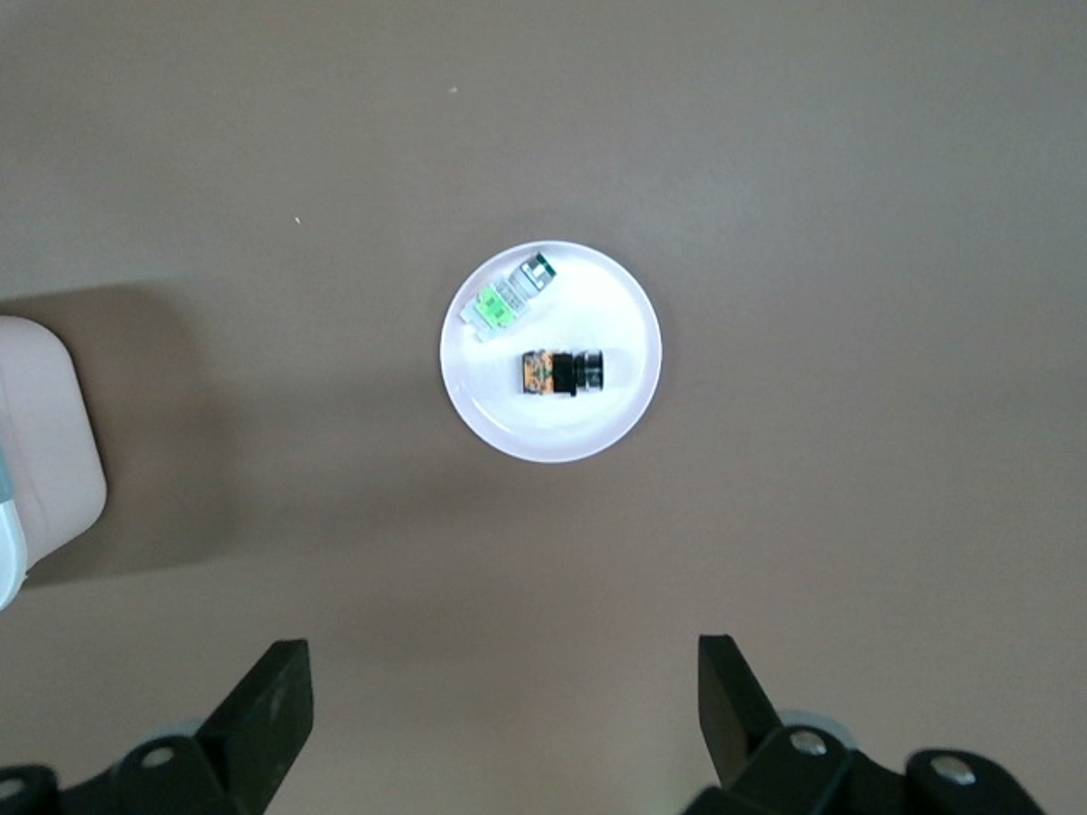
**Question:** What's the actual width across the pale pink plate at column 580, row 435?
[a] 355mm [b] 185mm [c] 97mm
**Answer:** [b] 185mm

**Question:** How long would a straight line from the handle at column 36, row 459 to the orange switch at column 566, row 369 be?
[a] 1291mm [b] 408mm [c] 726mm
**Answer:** [b] 408mm

